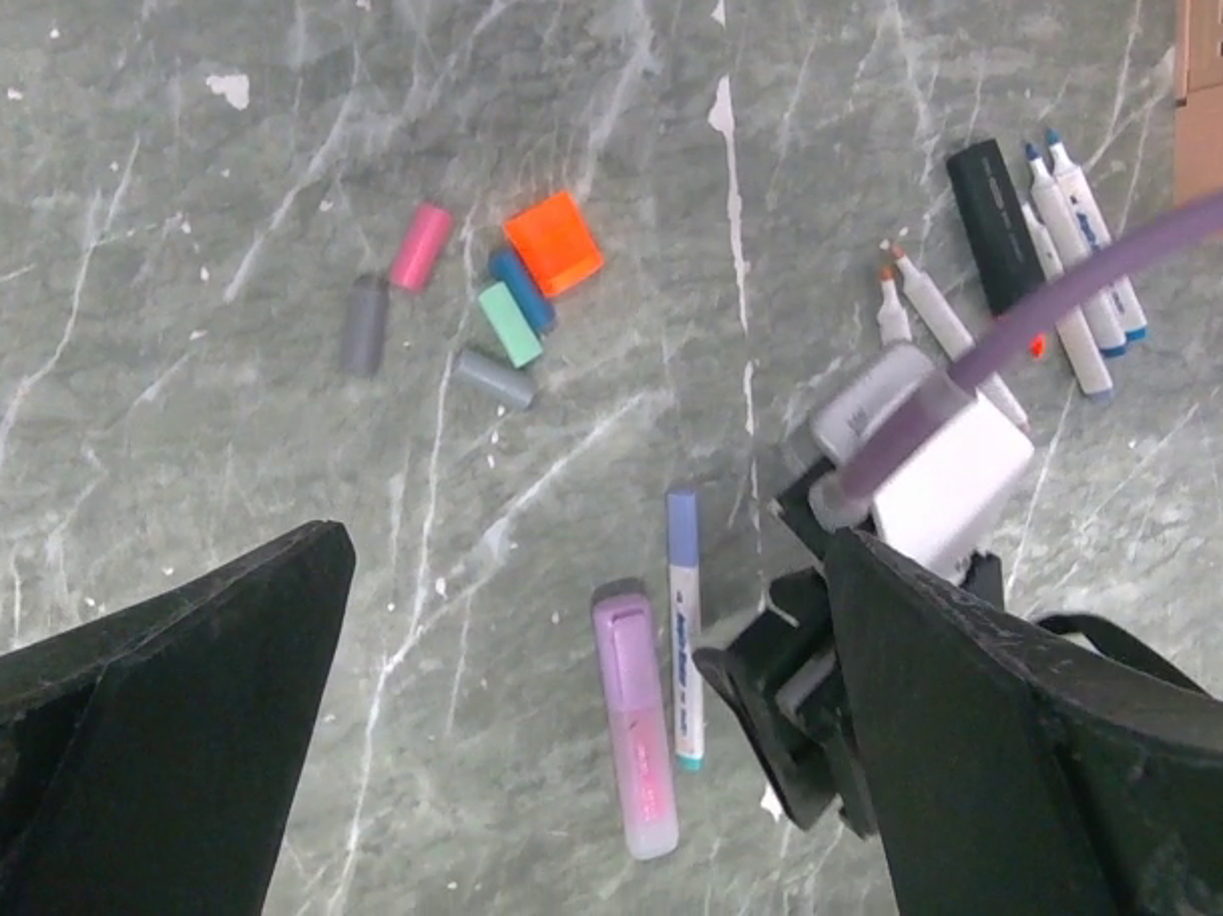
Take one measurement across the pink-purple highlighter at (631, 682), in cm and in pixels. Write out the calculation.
Real size: about 12.1 cm
Endpoints: (618, 582), (655, 856)
Size in the image = sqrt((655 - 618)^2 + (856 - 582)^2) = 276 px
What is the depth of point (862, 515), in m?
0.192
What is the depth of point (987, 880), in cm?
8.4
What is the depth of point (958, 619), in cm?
9.9
